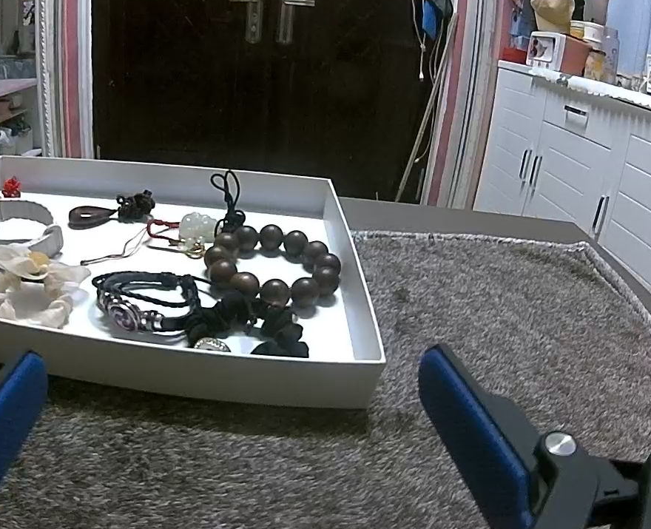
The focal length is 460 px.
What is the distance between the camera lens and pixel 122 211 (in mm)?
345

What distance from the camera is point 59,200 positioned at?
363 millimetres

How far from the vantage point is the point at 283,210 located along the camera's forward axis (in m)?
0.41

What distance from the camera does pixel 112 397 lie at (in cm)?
19.8

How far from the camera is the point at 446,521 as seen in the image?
0.559 ft

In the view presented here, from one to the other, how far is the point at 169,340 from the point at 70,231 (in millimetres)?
154

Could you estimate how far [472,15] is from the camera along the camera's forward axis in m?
1.45

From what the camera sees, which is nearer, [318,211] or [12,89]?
[318,211]

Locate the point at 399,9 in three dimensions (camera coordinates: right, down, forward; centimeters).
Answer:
(33.5, -97.7, 157.8)

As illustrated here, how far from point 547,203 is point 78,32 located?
1.70m

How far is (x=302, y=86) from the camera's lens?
1.69 m

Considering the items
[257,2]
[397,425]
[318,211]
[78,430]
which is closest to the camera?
[78,430]

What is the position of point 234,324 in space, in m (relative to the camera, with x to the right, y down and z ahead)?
(-0.053, 0.036, 0.262)

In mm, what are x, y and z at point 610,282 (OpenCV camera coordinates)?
(282, 25, 383)

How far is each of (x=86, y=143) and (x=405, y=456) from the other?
1.83 meters

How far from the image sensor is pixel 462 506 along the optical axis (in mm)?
178

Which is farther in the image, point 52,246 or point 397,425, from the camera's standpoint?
point 52,246

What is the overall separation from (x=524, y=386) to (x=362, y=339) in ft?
0.35

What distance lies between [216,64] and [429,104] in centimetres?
87.4

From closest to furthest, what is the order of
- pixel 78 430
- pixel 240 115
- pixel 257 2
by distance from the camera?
pixel 78 430 < pixel 257 2 < pixel 240 115

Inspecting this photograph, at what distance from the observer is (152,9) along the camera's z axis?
57.74 inches

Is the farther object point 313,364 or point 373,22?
point 373,22

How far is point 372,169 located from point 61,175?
1621 millimetres
